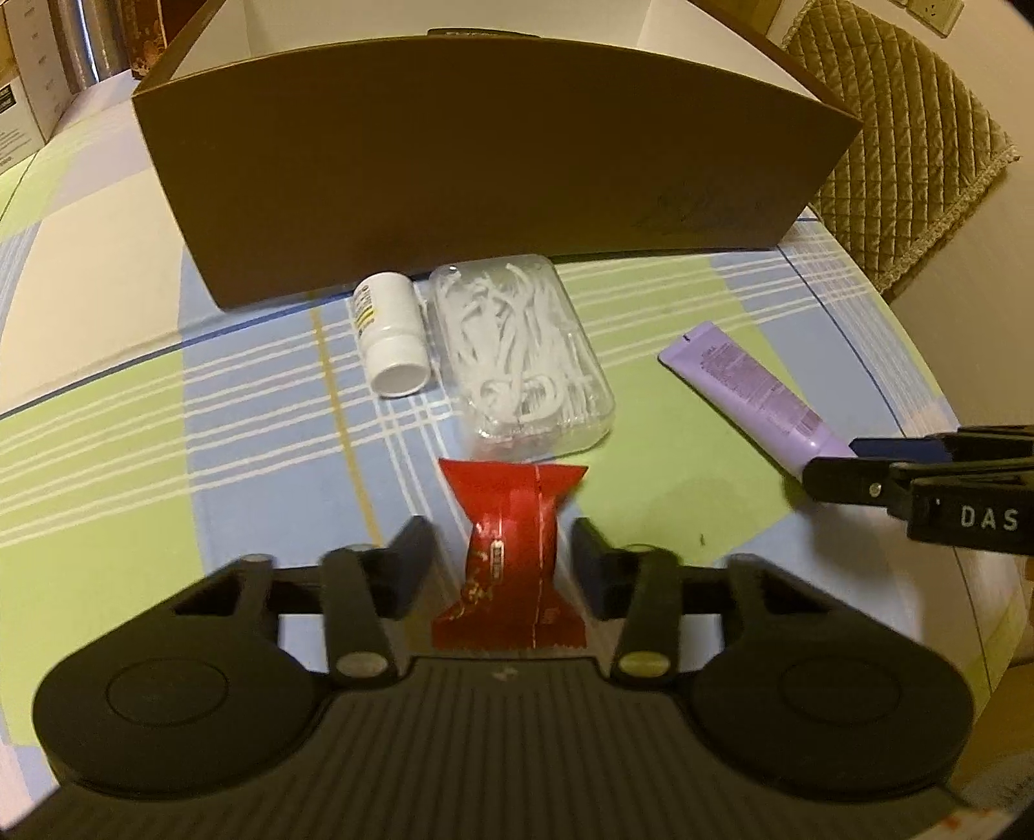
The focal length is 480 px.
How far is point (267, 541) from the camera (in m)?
0.161
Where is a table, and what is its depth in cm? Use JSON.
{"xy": [116, 401], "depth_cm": 17.3}
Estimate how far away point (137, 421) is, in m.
0.171
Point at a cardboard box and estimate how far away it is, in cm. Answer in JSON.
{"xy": [478, 174], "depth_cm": 17.6}
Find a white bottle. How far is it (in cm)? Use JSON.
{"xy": [387, 336], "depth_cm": 18.1}
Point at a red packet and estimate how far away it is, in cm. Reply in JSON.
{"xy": [510, 555], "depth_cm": 13.9}
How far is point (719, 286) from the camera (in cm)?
25.6
